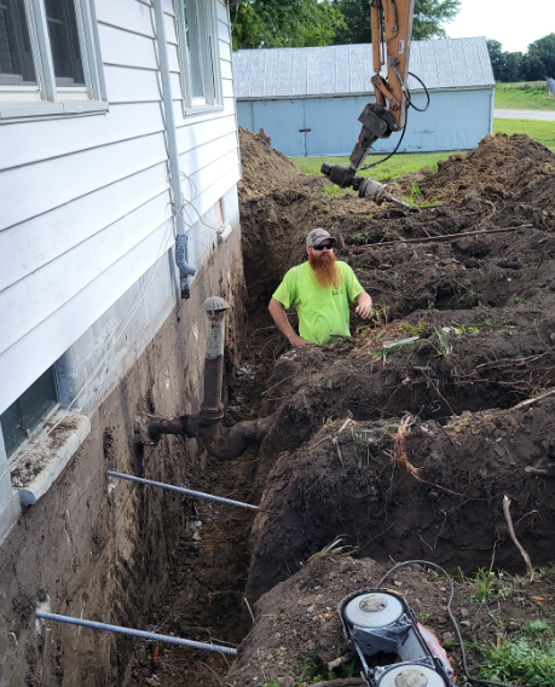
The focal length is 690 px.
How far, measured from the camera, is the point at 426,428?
14.5ft

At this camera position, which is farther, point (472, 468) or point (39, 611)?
point (472, 468)

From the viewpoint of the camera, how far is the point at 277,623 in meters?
3.24

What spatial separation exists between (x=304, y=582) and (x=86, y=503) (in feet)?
4.50

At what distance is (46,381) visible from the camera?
393 cm

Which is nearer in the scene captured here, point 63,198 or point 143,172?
point 63,198

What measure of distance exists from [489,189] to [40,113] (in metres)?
11.0

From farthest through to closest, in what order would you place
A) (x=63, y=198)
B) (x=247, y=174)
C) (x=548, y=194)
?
(x=247, y=174), (x=548, y=194), (x=63, y=198)

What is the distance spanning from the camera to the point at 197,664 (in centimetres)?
461

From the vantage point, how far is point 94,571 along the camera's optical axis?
407 centimetres

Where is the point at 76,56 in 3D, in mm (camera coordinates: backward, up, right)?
(-4569, 1787, -1253)

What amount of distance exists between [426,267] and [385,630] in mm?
6472

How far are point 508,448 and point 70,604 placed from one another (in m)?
2.71

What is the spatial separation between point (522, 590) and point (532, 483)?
1039mm

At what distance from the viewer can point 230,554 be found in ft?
18.7

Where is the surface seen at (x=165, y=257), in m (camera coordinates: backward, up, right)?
(-6.46, 0.78, -1.02)

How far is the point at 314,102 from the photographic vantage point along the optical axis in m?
28.0

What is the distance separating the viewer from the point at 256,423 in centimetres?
559

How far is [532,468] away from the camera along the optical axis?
4.10 metres

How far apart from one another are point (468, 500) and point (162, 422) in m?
2.35

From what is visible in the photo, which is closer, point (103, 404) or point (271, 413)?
point (103, 404)

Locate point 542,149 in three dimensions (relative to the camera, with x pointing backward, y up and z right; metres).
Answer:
(-15.26, 4.19, 5.75)

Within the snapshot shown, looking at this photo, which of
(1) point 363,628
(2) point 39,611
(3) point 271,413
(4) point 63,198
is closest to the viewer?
(1) point 363,628
